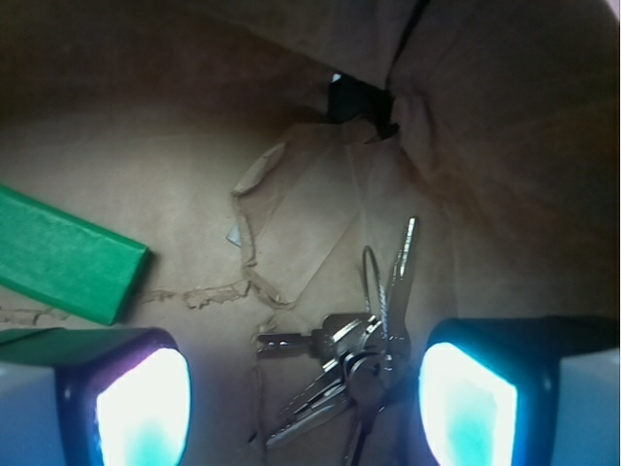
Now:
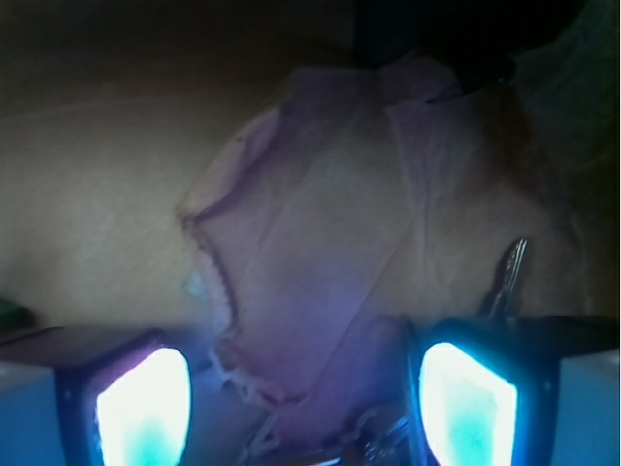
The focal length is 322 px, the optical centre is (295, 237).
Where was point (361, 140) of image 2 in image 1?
[330, 163]
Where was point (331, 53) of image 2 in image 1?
[315, 115]
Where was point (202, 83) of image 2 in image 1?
[243, 128]
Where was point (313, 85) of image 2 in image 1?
[304, 132]
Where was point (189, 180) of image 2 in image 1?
[233, 179]
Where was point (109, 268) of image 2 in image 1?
[187, 223]
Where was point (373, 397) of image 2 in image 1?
[332, 312]
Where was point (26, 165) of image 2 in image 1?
[145, 165]
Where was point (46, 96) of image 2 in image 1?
[158, 129]
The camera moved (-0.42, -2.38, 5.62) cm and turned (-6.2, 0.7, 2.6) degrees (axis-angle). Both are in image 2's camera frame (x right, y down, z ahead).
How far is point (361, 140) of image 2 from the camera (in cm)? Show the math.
Match in image 1: (330, 163)
Lens distortion: small
With the camera's turn undone = (330, 163) rotated by (6.2, -0.7, -2.6) degrees = (323, 124)
Parallax in x = 323 - 361 = -38 px
Pixels from centre = 323 - 295 = 28 px
Depth = (focal length * move right - pixels from centre * move ahead) / parallax = (322 * (-0.42) - 28 * 5.62) / (-38) = (-135.24 - 157.36) / (-38) = -292.6 / (-38) = 7.7 cm
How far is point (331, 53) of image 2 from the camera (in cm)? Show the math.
Match in image 1: (315, 115)
Lens distortion: small
With the camera's turn undone = (315, 115) rotated by (6.2, -0.7, -2.6) degrees = (305, 73)
Parallax in x = 305 - 331 = -26 px
Pixels from centre = 305 - 295 = 10 px
Depth = (focal length * move right - pixels from centre * move ahead) / parallax = (322 * (-0.42) - 10 * 5.62) / (-26) = (-135.24 - 56.2) / (-26) = -191.44 / (-26) = 7.4 cm
